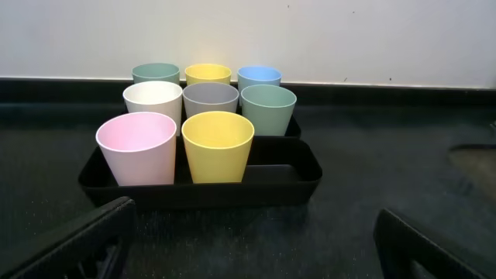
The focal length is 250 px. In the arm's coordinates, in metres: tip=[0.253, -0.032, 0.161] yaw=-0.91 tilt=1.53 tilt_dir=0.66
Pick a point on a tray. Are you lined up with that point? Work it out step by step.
Tray: pixel (233, 190)
Going straight down, the gripper lands: below the image
Error right in the image ≈ -0.012 m
Error up in the image ≈ 0.138 m
Image right, in the arm's axes = (cos(yaw), sin(yaw)) = (cos(-0.91), sin(-0.91)) = (0.614, -0.790)
Image up, in the arm's axes = (-sin(yaw), cos(yaw)) = (0.790, 0.614)
Move = error right × image right + error up × image up = -0.012 × (0.614, -0.790) + 0.138 × (0.790, 0.614) = (0.102, 0.094) m
Goal = tip + move = (0.253, -0.032) + (0.102, 0.094) = (0.355, 0.062) m
Length of the move = √(0.102² + 0.094²) = 0.139 m
Lined up (within 0.02 m)? 0.139 ≥ 0.02, so no
